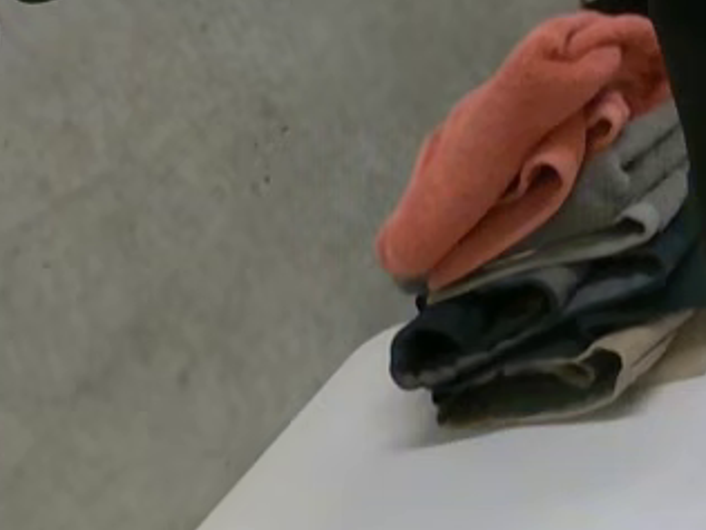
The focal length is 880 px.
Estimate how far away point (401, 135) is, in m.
1.139
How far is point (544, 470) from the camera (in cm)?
52.7
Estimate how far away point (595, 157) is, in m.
0.514
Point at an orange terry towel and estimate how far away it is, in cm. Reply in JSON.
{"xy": [501, 164], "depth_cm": 53.2}
